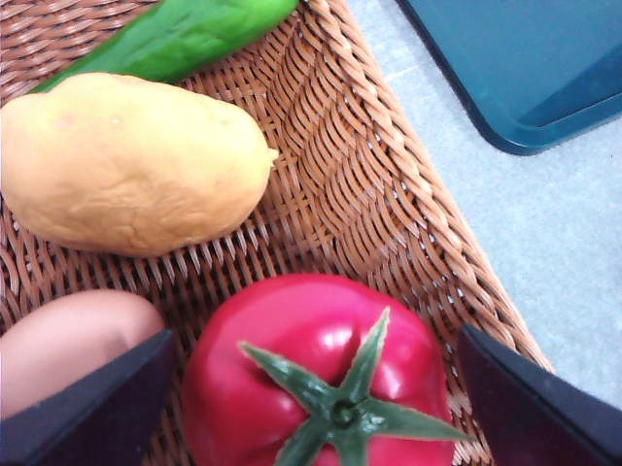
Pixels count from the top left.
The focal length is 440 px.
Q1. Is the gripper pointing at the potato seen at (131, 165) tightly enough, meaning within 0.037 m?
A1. No.

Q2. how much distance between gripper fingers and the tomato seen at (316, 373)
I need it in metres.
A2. About 0.011 m.

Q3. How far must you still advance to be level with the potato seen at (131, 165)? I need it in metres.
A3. About 0.035 m.

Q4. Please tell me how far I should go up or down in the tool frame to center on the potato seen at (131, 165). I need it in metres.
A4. Up by 0.042 m.

